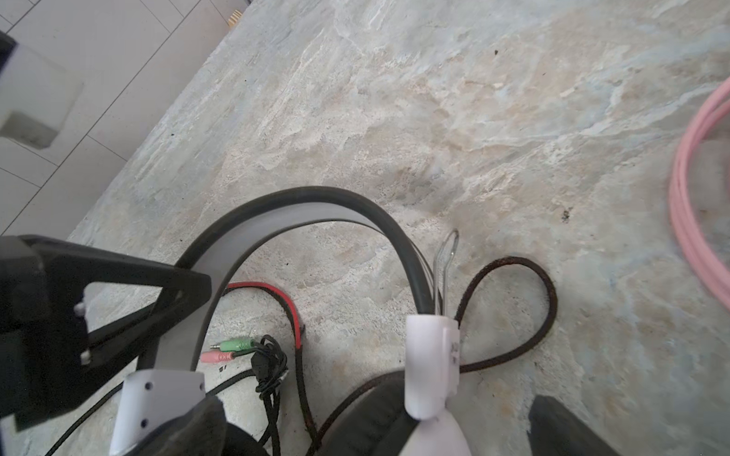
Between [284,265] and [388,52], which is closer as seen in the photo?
[284,265]

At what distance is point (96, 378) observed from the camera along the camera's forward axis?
135mm

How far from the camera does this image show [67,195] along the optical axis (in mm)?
512

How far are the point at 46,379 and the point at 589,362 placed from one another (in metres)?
0.242

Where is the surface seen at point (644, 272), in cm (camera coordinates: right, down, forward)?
(15.5, 2.3, 16.7)

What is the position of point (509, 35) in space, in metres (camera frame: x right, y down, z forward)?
(0.134, -0.166, 0.288)

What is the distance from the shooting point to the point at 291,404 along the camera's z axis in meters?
0.218

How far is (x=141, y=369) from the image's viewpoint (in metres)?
0.170

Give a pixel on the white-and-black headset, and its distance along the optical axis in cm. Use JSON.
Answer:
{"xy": [428, 360], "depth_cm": 10.4}

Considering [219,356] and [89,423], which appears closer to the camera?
[219,356]

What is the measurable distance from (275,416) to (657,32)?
0.378 metres

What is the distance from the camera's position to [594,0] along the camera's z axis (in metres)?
0.266

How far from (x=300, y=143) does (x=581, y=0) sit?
288 millimetres

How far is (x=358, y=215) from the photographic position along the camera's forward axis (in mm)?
157

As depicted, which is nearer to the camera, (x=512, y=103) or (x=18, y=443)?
(x=512, y=103)

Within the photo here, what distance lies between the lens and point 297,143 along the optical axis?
0.347 meters

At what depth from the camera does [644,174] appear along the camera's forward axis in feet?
0.620

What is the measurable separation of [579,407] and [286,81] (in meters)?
0.428
